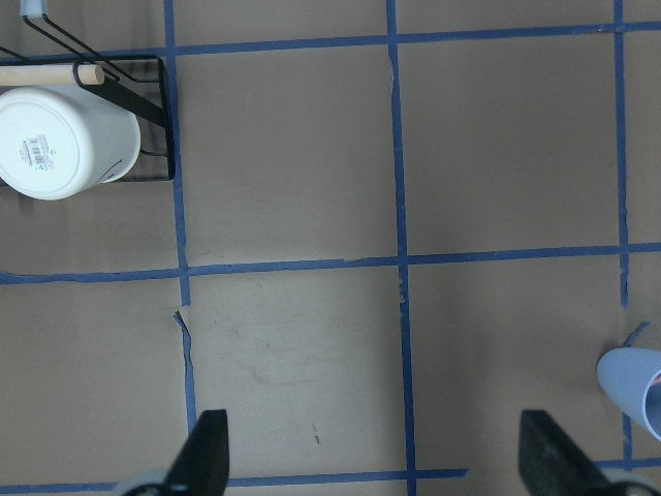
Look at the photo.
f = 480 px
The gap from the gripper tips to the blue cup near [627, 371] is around 16 inches.
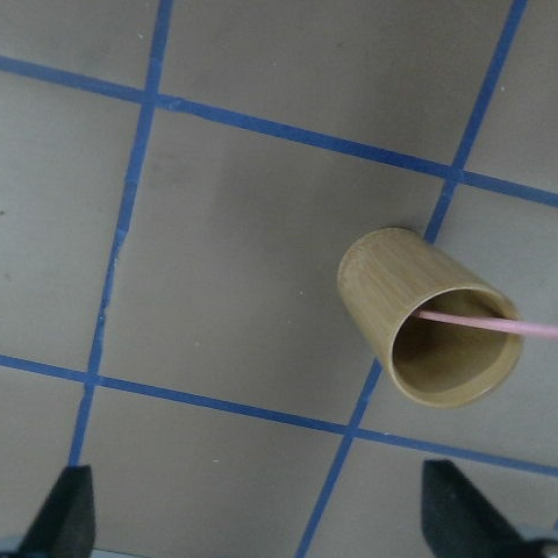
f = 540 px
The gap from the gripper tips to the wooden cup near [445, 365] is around 10 inches.
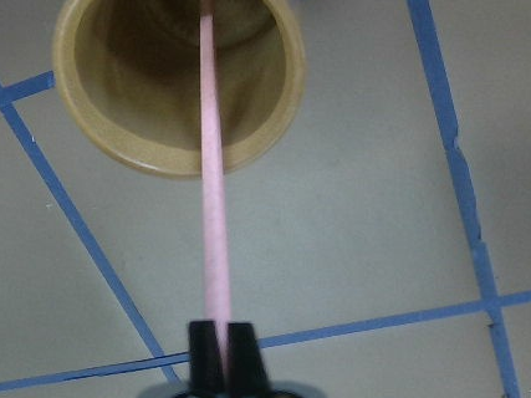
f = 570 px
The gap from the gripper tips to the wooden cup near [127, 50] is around 5 inches.
